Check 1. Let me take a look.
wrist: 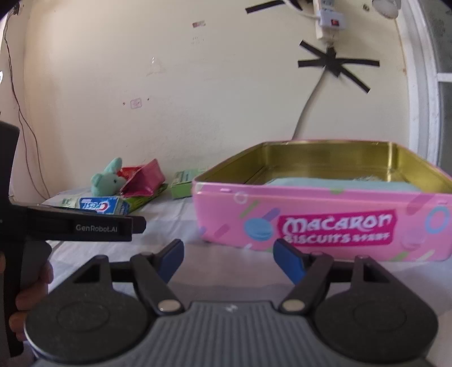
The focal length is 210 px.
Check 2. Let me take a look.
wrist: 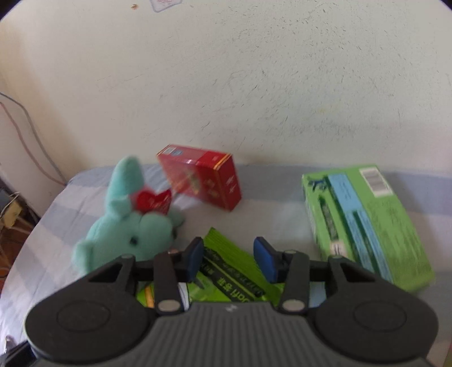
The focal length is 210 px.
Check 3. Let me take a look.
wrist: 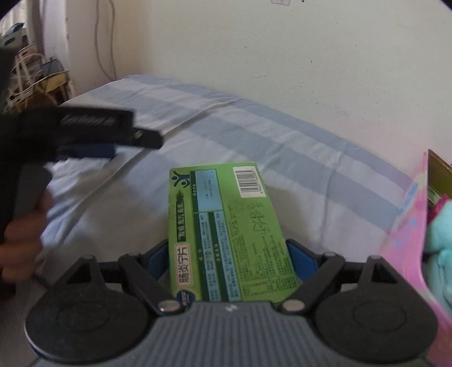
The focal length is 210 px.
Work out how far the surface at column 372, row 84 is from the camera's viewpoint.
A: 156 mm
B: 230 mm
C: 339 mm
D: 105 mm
B
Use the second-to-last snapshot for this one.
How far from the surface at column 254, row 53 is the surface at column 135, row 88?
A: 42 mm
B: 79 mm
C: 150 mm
C
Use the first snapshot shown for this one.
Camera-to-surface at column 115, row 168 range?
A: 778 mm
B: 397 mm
B
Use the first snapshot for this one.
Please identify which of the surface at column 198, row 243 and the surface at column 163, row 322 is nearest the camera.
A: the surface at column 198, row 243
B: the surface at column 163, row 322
B
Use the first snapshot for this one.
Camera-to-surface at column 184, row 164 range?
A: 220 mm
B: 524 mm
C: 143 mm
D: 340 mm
B
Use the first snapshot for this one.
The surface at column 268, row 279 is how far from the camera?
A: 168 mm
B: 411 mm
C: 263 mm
A
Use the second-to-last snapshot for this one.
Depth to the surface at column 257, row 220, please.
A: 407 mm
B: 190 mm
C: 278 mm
B
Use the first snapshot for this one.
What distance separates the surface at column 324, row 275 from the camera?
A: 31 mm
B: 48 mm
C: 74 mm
C
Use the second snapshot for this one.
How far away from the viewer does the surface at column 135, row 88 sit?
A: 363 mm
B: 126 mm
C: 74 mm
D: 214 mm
D
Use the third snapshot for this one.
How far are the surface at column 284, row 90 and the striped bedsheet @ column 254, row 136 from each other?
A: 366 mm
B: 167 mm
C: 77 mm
B
